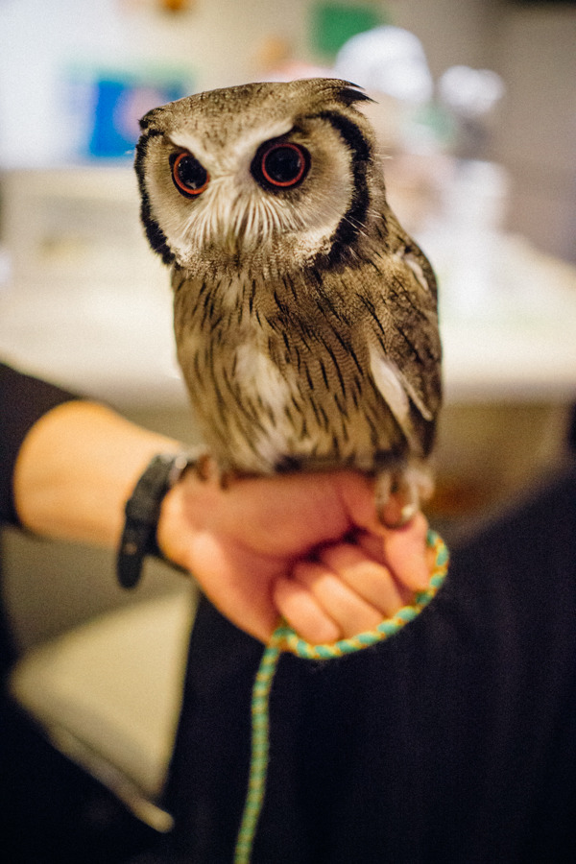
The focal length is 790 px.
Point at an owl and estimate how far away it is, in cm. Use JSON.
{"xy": [293, 286], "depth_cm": 28.3}
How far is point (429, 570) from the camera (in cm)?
33.1
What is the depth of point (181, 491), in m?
0.41
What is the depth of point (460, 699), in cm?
37.7
